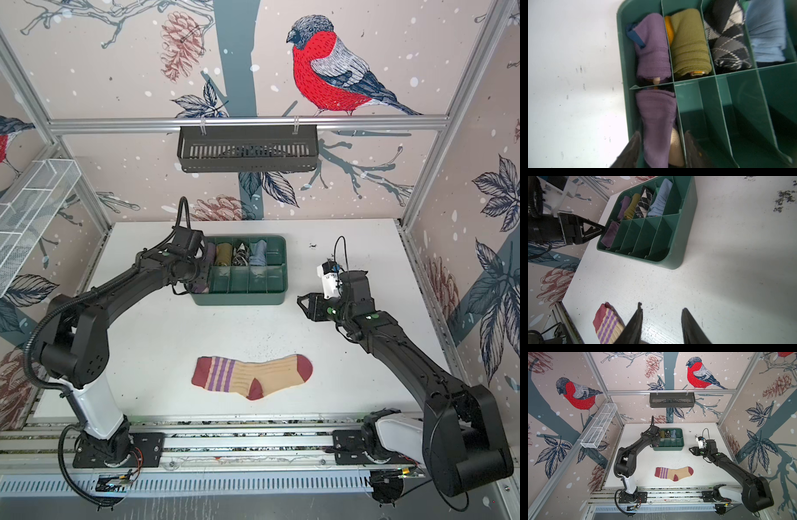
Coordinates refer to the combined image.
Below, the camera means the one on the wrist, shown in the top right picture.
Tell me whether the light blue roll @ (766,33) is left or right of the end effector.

right

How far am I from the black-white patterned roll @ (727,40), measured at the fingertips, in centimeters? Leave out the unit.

13.5

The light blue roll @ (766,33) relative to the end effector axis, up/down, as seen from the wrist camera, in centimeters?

8.6 up

